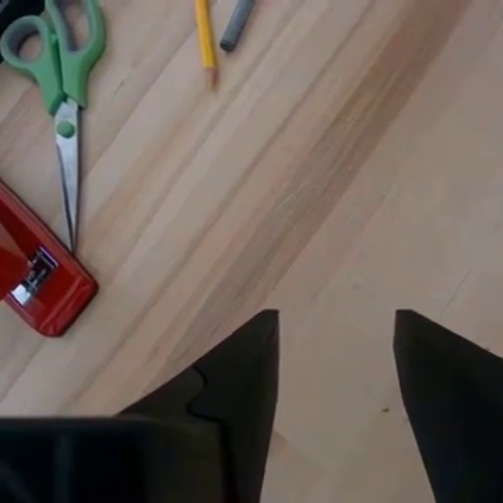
1. I'm trying to aim at the grey crayon — tell me the sideways and up/down shift.
(1) 5.1 cm to the left; 9.2 cm up
(2) 5.1 cm to the right; 9.2 cm up
(3) 5.1 cm to the right; 9.2 cm down
(4) 5.1 cm to the left; 9.2 cm down
1
2. Suppose you drive the end effector forward by 12 cm. Would you still come up short of the grey crayon?
(1) No
(2) Yes
2
